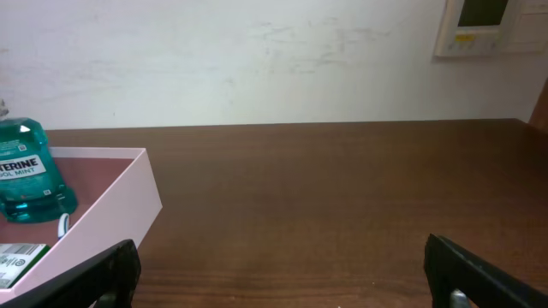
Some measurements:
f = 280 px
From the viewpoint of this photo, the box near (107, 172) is 14.1 inches away.
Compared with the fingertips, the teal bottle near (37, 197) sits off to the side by 11.6 inches left.
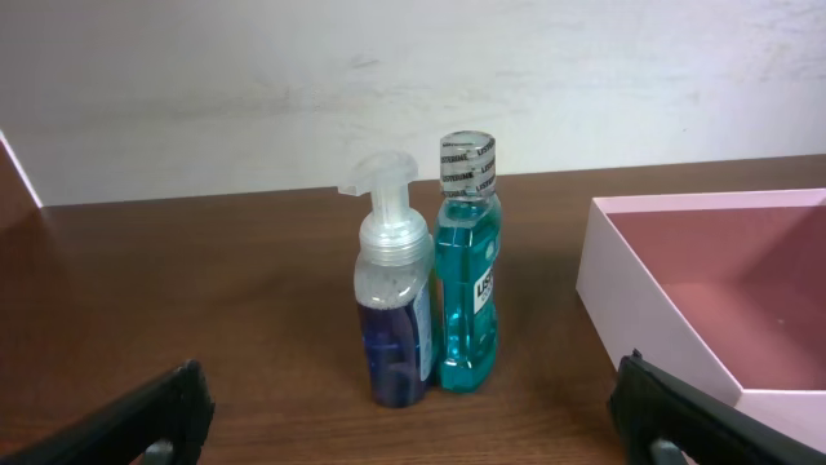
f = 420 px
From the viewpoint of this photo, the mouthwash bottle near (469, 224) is 9.6 inches away.
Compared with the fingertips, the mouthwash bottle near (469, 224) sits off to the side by 1.3 inches right.
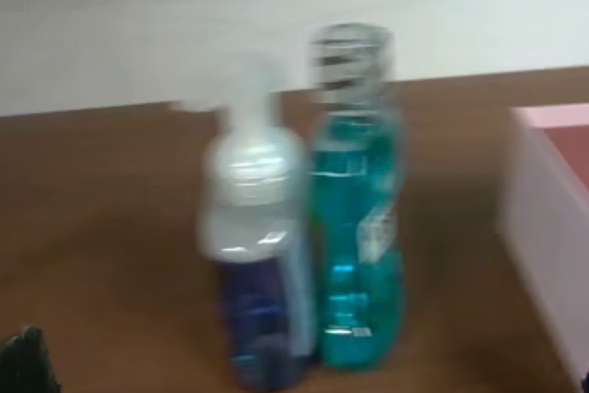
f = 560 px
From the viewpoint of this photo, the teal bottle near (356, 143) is 9.7 inches away.
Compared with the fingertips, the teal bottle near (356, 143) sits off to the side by 0.5 inches right.
